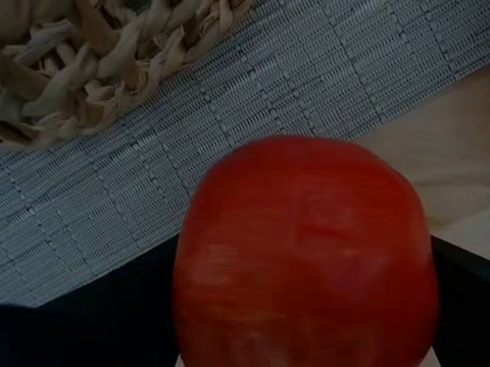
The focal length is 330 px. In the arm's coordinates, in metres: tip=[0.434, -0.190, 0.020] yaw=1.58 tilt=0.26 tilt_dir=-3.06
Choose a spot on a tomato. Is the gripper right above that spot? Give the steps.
Tomato: at (306, 281)
Where the gripper would land: (304, 244)
Gap right in the picture ≈ -0.002 m
Gap up in the picture ≈ 0.003 m
Picture right, in the arm's axes = (cos(yaw), sin(yaw)) = (cos(1.58), sin(1.58)) = (-0.009, 1.000)
Picture up, in the arm's axes = (-sin(yaw), cos(yaw)) = (-1.000, -0.009)
Move = gap right × picture right + gap up × picture up = -0.002 × (-0.009, 1.000) + 0.003 × (-1.000, -0.009) = (-0.003, -0.002) m
Target = tip + move = (0.434, -0.190) + (-0.003, -0.002) = (0.431, -0.192) m
Distance to move = √((-0.003)² + (-0.002)²) = 0.004 m
Lined up (within 0.02 m)? 0.004 < 0.02, so yes
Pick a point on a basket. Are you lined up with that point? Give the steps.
Basket: at (57, 62)
Where the gripper would land: (304, 244)
Gap right in the picture ≈ -0.059 m
Gap up in the picture ≈ 0.051 m
Picture right, in the arm's axes = (cos(yaw), sin(yaw)) = (cos(1.58), sin(1.58)) = (-0.009, 1.000)
Picture up, in the arm's axes = (-sin(yaw), cos(yaw)) = (-1.000, -0.009)
Move = gap right × picture right + gap up × picture up = -0.059 × (-0.009, 1.000) + 0.051 × (-1.000, -0.009) = (-0.050, -0.059) m
Target = tip + move = (0.434, -0.190) + (-0.050, -0.059) = (0.384, -0.249) m
Distance to move = √((-0.050)² + (-0.059)²) = 0.077 m
Lined up (within 0.02 m)? 0.077 ≥ 0.02, so no
